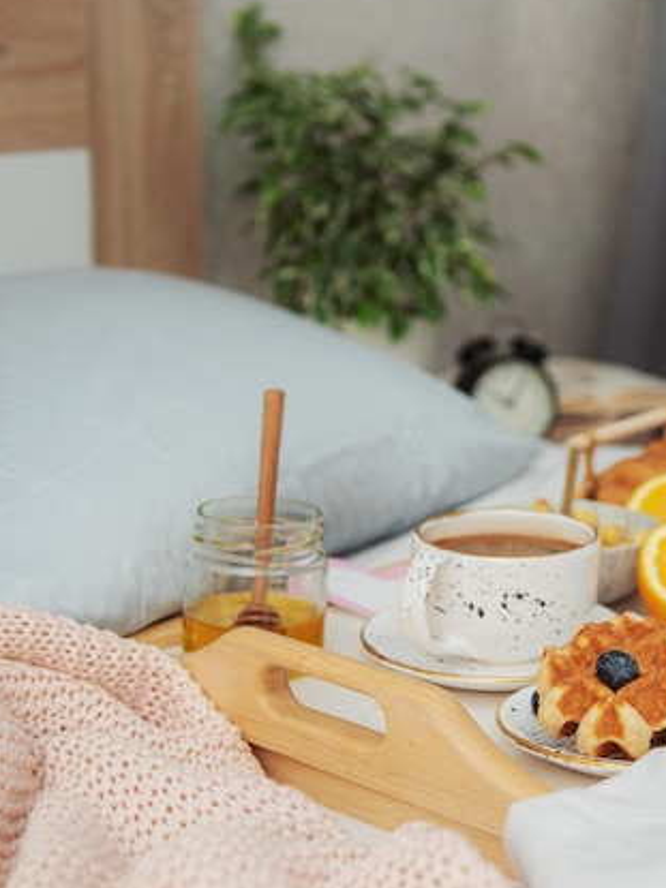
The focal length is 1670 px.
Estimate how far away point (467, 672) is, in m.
1.042
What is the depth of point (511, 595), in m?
1.020
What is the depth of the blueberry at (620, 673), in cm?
92.2
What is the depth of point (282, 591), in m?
1.089
